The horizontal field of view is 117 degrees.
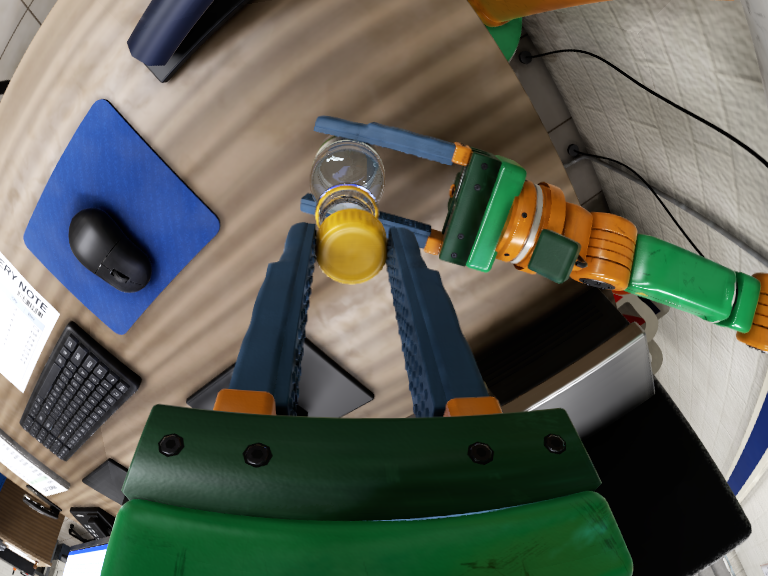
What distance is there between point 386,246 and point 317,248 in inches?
1.13

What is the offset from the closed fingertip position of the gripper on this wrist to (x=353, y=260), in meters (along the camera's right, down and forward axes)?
(0.002, 0.009, -0.009)

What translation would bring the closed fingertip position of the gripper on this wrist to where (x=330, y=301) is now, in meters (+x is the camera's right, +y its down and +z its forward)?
(-0.043, 0.035, 0.236)

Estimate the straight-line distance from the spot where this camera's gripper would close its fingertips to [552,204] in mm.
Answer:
149

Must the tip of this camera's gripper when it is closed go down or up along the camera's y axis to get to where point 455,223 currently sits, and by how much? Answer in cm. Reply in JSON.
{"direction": "up", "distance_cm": 2.4}

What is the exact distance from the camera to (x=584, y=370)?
1.158ft

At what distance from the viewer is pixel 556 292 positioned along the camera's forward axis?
1.395 ft

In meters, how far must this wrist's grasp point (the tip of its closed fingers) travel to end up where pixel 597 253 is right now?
0.191

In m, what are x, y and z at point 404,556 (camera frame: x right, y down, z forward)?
(0.003, 0.036, 0.041)

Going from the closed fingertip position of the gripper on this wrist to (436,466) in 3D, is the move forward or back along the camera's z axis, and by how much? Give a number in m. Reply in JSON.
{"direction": "back", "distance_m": 0.111}

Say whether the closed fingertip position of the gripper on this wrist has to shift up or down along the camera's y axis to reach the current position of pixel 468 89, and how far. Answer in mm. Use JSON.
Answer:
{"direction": "up", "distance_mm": 155}

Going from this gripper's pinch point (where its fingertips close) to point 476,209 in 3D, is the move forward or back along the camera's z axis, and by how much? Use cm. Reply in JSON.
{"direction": "forward", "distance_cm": 8.1}

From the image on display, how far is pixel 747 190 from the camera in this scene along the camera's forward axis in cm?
43.5

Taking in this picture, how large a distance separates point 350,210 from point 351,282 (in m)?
0.031

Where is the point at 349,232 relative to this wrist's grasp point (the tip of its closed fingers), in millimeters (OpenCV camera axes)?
(1, -2, -16)

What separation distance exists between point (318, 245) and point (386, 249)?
0.028 metres

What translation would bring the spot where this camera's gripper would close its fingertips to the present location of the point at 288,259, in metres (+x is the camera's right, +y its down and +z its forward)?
(-0.019, 0.011, -0.038)

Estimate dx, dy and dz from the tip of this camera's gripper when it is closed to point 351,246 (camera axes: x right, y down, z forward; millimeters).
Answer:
(1, 3, -13)

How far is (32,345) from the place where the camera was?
1.304 feet

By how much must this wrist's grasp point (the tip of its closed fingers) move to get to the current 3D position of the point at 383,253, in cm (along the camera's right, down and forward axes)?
(1.4, 0.6, -1.0)
